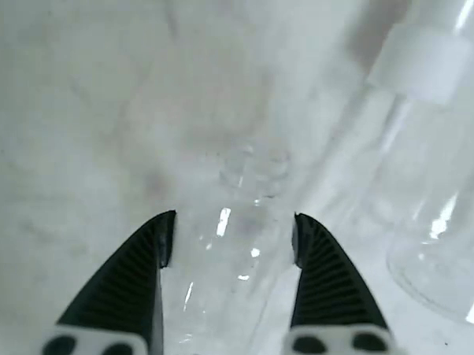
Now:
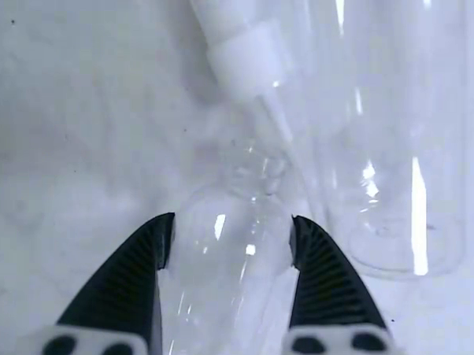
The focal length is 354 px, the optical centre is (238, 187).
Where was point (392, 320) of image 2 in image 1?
[448, 348]
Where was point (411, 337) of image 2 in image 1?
out of view
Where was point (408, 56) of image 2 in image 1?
out of view
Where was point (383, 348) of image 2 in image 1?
on the gripper
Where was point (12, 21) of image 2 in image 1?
out of view
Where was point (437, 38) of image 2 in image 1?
out of view
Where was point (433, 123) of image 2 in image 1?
out of view
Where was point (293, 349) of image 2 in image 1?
on the gripper
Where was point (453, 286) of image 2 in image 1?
out of view
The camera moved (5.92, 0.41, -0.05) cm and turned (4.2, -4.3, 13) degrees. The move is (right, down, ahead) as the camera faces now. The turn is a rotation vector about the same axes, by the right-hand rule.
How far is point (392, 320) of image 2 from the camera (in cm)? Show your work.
Same point in image 1: (448, 348)
Lens distortion: small
Without the rotation = (448, 348) rotated by (-4.2, 4.3, -13) degrees = (531, 330)
Disparity in x = 531 - 392 = 139 px
Pixels from centre = 531 - 238 = 293 px
Depth = (focal length × move right - pixels from centre × move ahead) / disparity = (354 × 5.92 - 293 × (-0.05)) / 139 = (2095.68 - (-14.65)) / 139 = 2110.33 / 139 = 15.2 cm
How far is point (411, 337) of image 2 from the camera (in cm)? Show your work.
Same point in image 1: out of view, so can't triangulate
Estimated depth ≈ 15.4 cm
